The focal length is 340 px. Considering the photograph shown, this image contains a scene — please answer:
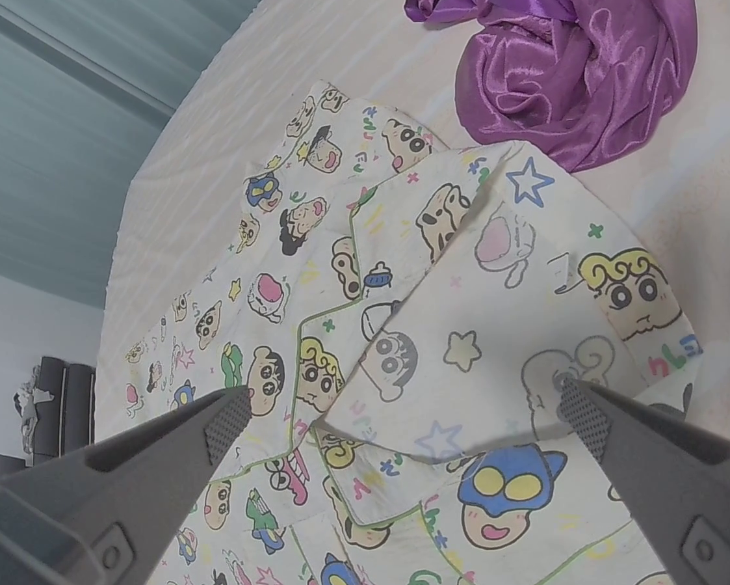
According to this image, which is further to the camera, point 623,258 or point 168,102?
point 168,102

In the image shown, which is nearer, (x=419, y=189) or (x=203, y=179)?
(x=419, y=189)

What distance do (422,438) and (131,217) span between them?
114.0 centimetres

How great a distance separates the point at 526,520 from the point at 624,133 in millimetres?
183

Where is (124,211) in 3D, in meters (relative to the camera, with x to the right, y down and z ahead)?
(-0.931, -0.268, 1.123)

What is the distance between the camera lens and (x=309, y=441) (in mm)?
219

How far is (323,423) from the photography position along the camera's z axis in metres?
0.222

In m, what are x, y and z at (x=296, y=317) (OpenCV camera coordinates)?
(-0.052, 0.020, 0.255)

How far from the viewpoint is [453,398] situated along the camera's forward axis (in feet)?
0.569

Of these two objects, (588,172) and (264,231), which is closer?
(588,172)

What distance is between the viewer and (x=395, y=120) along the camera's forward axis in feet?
0.711

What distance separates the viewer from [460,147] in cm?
19.8

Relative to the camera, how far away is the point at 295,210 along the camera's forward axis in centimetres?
29.3

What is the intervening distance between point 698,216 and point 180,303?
0.490 m

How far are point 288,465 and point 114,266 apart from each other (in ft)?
3.358

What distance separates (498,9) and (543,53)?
47 millimetres

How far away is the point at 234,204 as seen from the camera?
40.9 centimetres

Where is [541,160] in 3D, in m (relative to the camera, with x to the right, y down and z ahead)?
(0.088, -0.063, 0.145)

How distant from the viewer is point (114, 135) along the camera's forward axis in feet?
4.069

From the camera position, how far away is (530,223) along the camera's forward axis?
0.158 meters

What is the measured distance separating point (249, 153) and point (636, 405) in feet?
1.552

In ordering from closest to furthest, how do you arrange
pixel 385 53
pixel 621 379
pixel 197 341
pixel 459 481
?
1. pixel 621 379
2. pixel 459 481
3. pixel 385 53
4. pixel 197 341

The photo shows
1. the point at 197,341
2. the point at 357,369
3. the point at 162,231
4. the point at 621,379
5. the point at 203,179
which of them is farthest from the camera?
the point at 162,231
